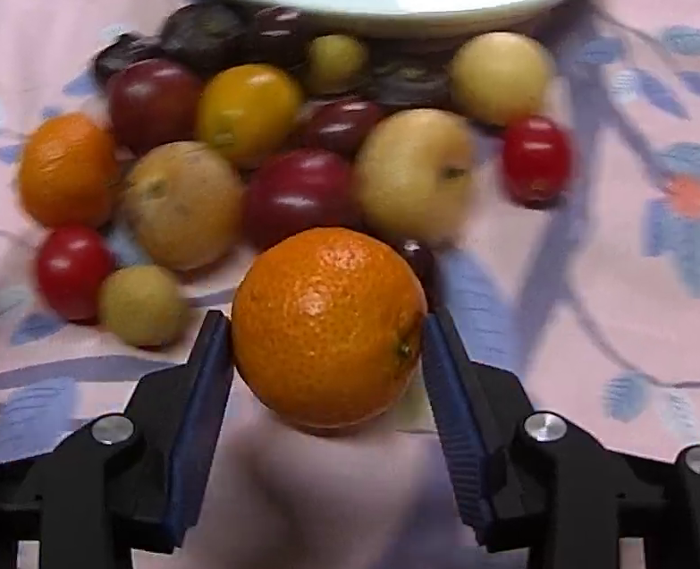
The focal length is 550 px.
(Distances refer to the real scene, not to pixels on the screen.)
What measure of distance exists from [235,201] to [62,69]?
0.148 m

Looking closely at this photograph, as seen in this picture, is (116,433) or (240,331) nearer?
(116,433)

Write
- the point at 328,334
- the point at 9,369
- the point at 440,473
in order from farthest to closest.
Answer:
the point at 9,369 → the point at 440,473 → the point at 328,334

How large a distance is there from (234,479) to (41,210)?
10.8 centimetres

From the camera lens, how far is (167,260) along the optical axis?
0.168 m

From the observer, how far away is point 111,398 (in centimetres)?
15.2

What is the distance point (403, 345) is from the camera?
0.110 metres

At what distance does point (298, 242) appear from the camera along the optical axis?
117 millimetres

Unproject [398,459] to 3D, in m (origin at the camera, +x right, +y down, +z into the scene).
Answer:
(0.012, 0.045, 0.135)

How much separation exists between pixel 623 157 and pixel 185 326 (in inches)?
7.12

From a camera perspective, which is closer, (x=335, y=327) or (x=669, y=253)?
(x=335, y=327)

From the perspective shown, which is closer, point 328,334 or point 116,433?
point 116,433

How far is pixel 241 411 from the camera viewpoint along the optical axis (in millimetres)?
144

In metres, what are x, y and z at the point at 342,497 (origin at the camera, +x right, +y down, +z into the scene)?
(-0.001, 0.054, 0.130)

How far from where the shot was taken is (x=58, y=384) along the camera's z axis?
0.153 metres

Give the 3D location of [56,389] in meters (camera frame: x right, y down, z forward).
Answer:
(-0.089, 0.036, 0.151)

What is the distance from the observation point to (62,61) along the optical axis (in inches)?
9.28

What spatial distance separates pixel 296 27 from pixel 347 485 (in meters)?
0.159

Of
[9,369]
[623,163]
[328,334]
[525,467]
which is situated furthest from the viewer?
[623,163]

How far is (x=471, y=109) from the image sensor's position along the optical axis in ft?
0.660

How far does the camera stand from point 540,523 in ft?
0.218

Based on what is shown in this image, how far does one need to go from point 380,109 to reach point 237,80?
5.3 cm

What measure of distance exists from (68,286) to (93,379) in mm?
30
